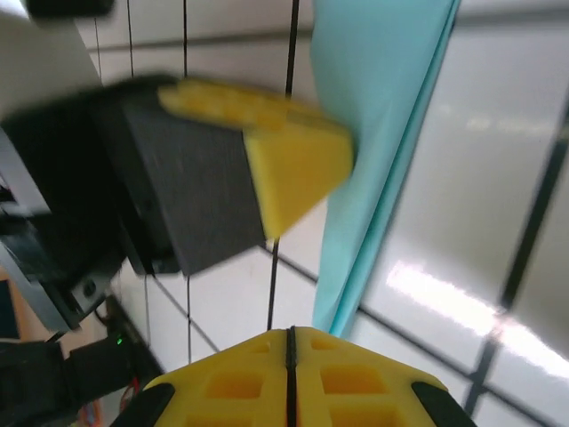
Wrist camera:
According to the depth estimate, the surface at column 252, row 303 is 20 cm from the camera.
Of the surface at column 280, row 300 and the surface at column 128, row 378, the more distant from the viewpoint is the surface at column 128, row 378.
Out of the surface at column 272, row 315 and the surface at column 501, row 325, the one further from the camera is the surface at column 272, row 315.
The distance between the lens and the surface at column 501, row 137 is 9 cm.
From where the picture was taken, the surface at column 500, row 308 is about 10 cm away.
